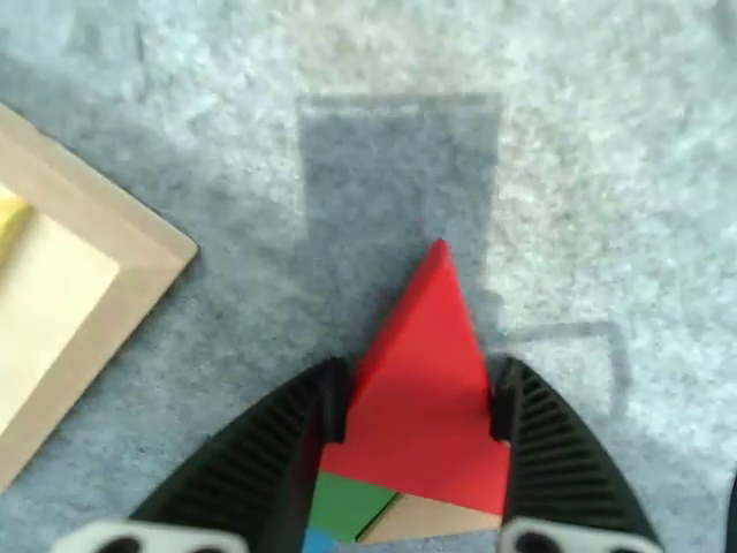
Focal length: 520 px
The distance between the lens and the red triangle at column 426, row 334 is 11.1 centimeters.
The distance from the camera to the spot at pixel column 6, row 255 is 11.7 centimeters.
The red triangle at column 426, row 334 lies at a distance from the spot at pixel column 177, row 74 of about 7.1 centimeters.
The spot at pixel column 89, row 89 sits 10.0 centimeters from the camera.
Of the spot at pixel column 325, row 76 and the spot at pixel column 152, row 464, the one nearer the lens is the spot at pixel column 325, row 76.
From the lens, the spot at pixel column 12, row 376 is about 13.9 centimeters away.
